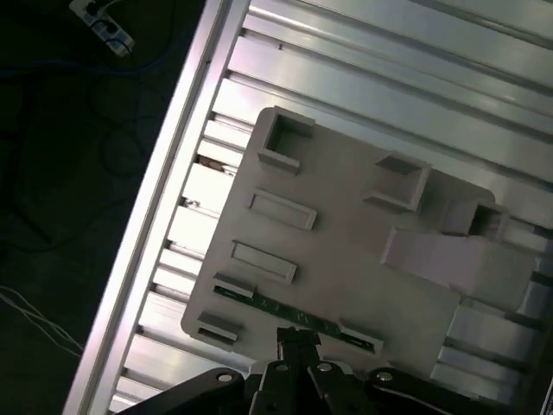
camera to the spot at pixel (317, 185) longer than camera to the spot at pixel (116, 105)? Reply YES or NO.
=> NO
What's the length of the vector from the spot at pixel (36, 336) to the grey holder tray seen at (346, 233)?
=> About 127.5 cm
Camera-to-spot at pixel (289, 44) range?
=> About 30.4 cm
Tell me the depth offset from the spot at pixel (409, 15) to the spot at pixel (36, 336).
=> About 83.9 cm
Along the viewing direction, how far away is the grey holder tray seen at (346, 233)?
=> About 29.1 cm
